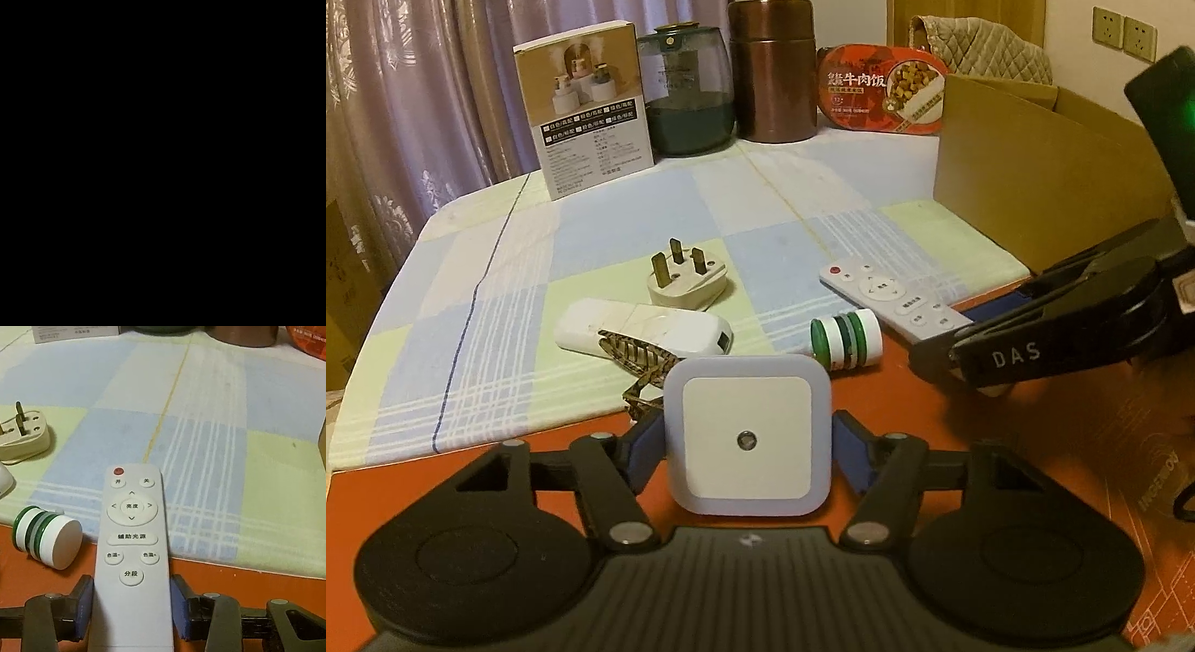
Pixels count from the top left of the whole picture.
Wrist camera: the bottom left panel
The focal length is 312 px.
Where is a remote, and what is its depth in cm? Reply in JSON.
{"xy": [132, 553], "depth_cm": 15.1}
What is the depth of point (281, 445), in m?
0.24
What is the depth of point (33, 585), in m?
0.18
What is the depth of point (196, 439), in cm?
24.9
